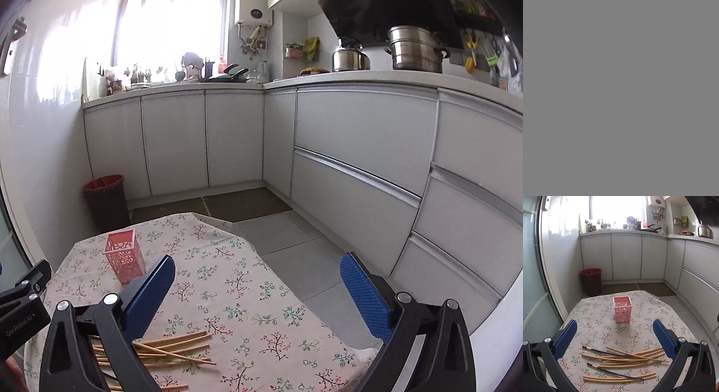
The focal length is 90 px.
What's the as-the-crow-flies distance from the pink perforated holder at pixel 622,309 to the floral tablecloth at pixel 600,331?
A) 24 cm B) 8 cm C) 14 cm D) 42 cm
Answer:
C
What's the distance to the pink perforated holder at pixel 622,309 from the camera position?
A) 38 cm B) 21 cm
Answer:
A
Need depth of the spot at 545,311 from the camera.
A) 57 cm B) 30 cm
Answer:
B
